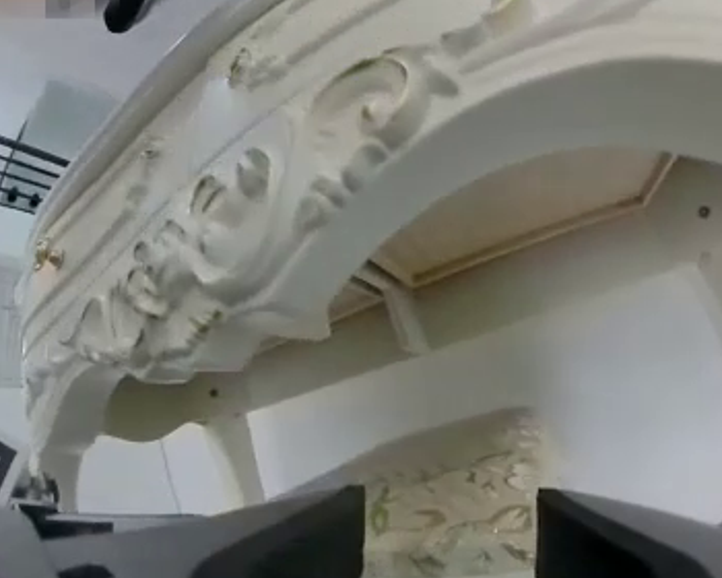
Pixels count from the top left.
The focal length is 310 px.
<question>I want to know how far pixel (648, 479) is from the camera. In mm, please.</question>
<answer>I'd estimate 287 mm.</answer>
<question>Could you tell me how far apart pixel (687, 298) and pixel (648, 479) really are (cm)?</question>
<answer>Roughly 30.5 cm.</answer>
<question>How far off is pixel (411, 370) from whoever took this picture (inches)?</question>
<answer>19.8 in from the camera.</answer>
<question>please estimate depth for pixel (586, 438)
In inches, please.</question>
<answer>The depth is 14.1 in.</answer>
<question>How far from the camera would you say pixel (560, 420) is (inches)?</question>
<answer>About 15.2 in from the camera.</answer>
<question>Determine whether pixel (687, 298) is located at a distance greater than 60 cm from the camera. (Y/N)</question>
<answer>N</answer>
